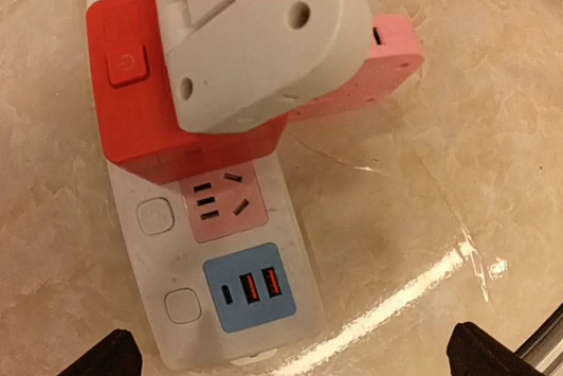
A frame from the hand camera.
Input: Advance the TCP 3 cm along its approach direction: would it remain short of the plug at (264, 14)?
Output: Nope.
